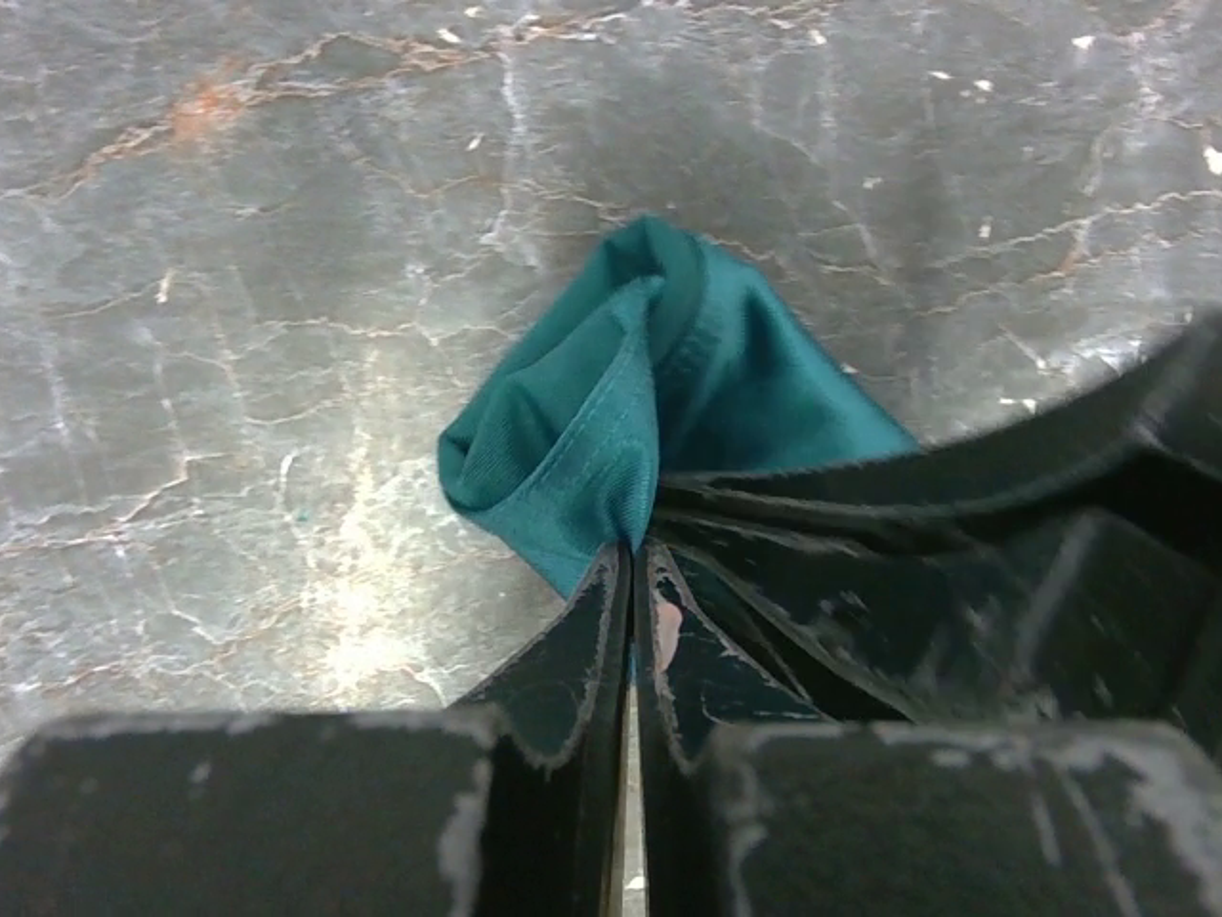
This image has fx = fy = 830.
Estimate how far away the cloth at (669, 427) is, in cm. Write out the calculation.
Actual span ≈ 7.4 cm
Edges: (526, 561), (791, 315)
Span in the image = √((791 − 526)² + (561 − 315)²) = 362 px
Depth = focal length × actual span ÷ span in the image = 830 × 7.4 ÷ 362 = 17.0 cm
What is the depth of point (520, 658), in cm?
9.5
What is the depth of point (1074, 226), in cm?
19.5
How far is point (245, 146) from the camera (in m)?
0.169
